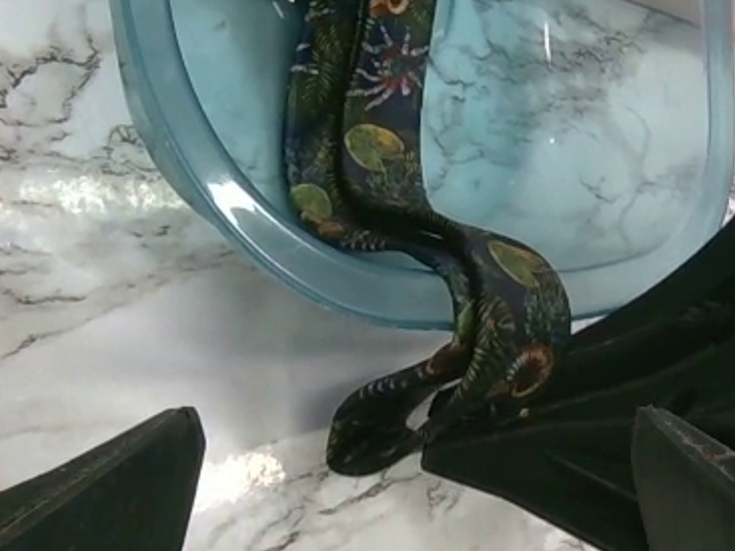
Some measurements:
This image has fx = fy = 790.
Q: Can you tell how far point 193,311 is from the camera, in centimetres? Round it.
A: 25 centimetres
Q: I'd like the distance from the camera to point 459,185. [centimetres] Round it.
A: 32 centimetres
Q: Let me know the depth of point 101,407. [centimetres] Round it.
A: 23 centimetres
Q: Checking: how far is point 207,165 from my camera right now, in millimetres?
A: 167 millimetres
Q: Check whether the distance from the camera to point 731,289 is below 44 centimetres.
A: Yes
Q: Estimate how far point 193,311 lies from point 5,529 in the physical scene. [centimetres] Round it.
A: 16 centimetres
